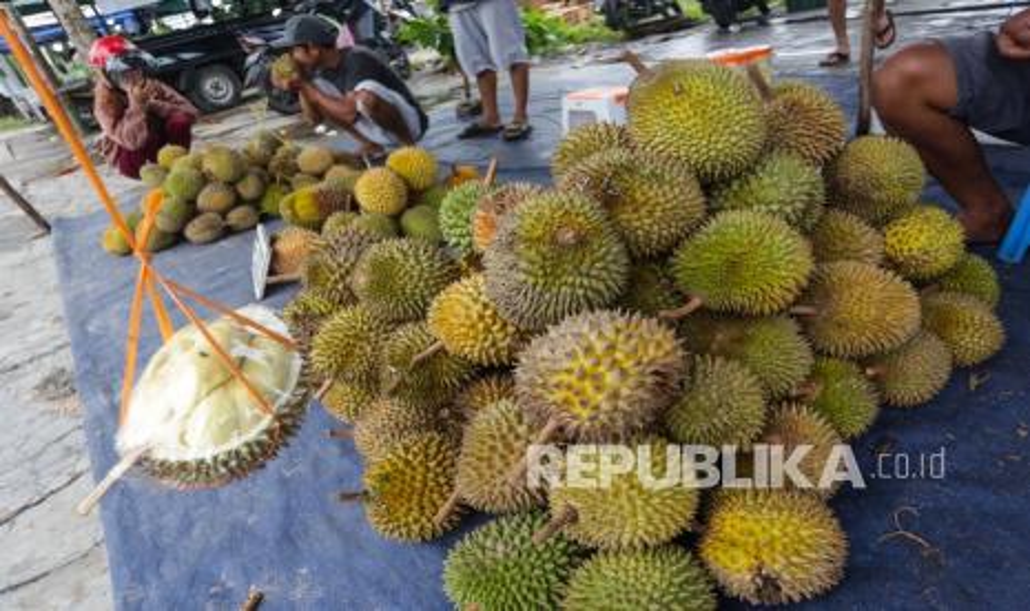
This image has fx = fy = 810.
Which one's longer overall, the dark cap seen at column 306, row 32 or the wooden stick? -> The dark cap.
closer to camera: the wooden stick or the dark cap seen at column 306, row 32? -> The wooden stick.
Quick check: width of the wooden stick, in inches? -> Approx. 0.6 in.
